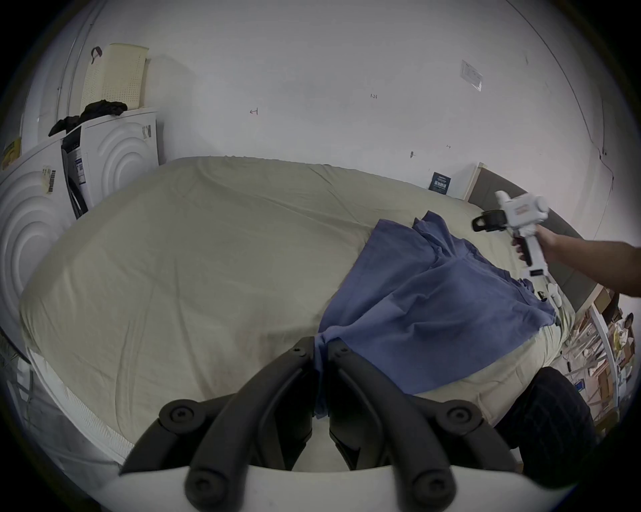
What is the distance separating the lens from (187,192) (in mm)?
431

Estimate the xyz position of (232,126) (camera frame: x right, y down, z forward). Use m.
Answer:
(-0.504, -0.748, 0.843)

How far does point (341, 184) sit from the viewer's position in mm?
674

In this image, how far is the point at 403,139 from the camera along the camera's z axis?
3.155ft

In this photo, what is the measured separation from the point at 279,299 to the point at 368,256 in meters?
0.177

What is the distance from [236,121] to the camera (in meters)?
0.828

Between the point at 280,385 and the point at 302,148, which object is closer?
the point at 280,385

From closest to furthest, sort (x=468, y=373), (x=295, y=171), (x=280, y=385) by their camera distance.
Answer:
(x=280, y=385)
(x=468, y=373)
(x=295, y=171)

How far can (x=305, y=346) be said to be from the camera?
0.097m

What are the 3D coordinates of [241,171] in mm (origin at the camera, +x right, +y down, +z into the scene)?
(-298, -322, 632)

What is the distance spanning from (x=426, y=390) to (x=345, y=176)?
0.811 m

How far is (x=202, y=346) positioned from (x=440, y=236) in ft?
1.717

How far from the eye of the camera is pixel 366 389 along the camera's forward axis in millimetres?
59

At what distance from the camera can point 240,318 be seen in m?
0.205

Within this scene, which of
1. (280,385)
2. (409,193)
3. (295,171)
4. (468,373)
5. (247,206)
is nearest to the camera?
(280,385)

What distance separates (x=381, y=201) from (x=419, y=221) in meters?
0.173

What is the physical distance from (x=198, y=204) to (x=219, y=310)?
1.047 feet

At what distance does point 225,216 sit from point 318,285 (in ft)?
0.838

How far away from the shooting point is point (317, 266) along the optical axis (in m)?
0.298

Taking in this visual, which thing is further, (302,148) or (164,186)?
(302,148)

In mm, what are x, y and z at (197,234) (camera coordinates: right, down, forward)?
(-229, -42, 305)

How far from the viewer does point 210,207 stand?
38.5 cm

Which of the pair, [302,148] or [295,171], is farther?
[302,148]
